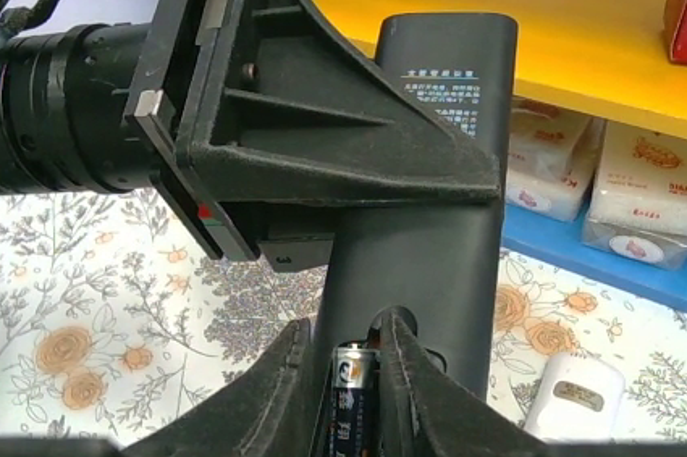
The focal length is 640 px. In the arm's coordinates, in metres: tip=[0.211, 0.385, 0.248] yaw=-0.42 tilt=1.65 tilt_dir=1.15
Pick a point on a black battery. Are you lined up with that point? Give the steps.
Black battery: at (356, 362)
Where the gripper would land if lowered straight down: (346, 340)
Gap right in the picture ~ 0.002 m
Gap up in the picture ~ -0.008 m
Picture right, in the arm's axes = (cos(yaw), sin(yaw)) = (cos(-0.42), sin(-0.42)) = (0.913, -0.408)
Picture up, in the arm's axes = (-sin(yaw), cos(yaw)) = (0.408, 0.913)
Move = gap right * picture right + gap up * picture up = 0.002 * (0.913, -0.408) + (-0.008) * (0.408, 0.913) = (-0.001, -0.008) m
Target = tip + move = (0.211, 0.385) + (-0.001, -0.008) = (0.210, 0.377) m
Distance to move = sqrt((-0.001)**2 + (-0.008)**2) = 0.008 m
Lined up (within 0.02 m)? 0.008 < 0.02, so yes
